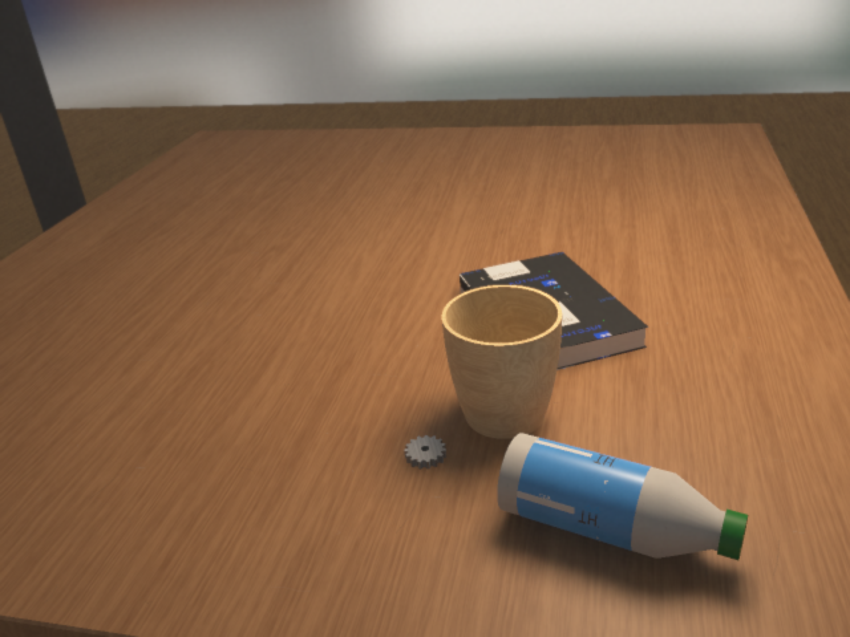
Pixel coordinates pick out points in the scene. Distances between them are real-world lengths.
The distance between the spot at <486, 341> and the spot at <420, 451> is 12.0 centimetres.
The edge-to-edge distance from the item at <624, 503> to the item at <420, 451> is 6.9 centimetres.
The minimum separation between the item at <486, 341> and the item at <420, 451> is 3.1 centimetres.
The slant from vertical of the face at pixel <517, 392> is 7 degrees.
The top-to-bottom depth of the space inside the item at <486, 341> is 9.6 centimetres.
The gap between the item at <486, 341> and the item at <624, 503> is 4.0 centimetres.
